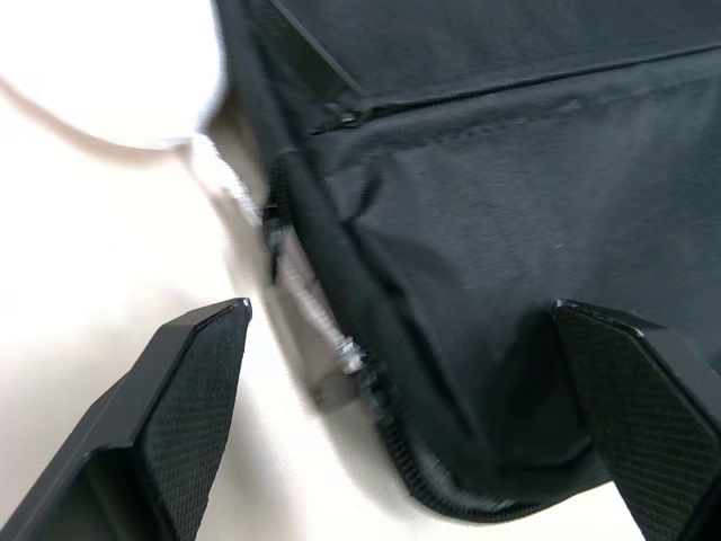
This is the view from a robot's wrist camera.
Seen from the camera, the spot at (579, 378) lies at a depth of 3.4 inches.
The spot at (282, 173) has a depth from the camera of 3.8 inches.
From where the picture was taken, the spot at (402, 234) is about 3.5 inches away.
